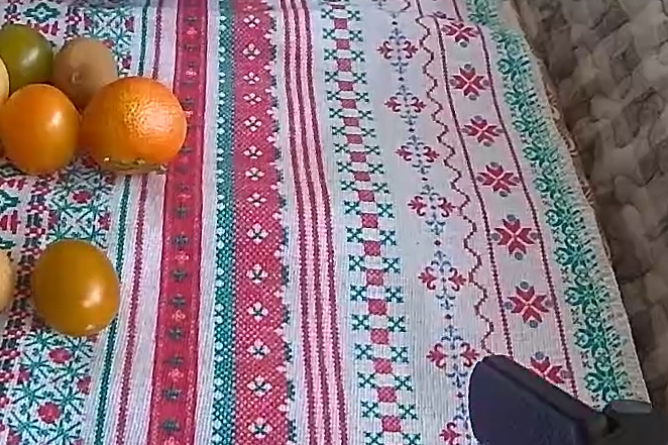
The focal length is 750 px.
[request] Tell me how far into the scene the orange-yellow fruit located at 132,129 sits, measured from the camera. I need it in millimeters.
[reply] approx. 267 mm
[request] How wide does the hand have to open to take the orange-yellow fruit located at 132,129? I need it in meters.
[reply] approx. 0.039 m
